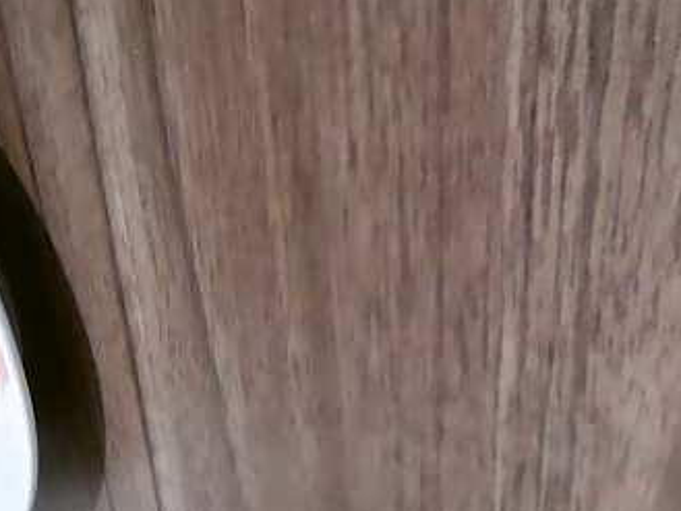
Hey, which is nearer the camera, the surface at [578, 478] or the surface at [247, 350]? -> surface at [578, 478]
Quick one: depth of the surface at [452, 460] (inches)? Just the number. -> 5.3
Estimate the camera's range to the surface at [150, 340]. Answer in inches. Just the number. -> 7.4
Measure how far the surface at [189, 497] and the surface at [452, 460] are from each other. Answer in inches. Just the number. -> 3.8
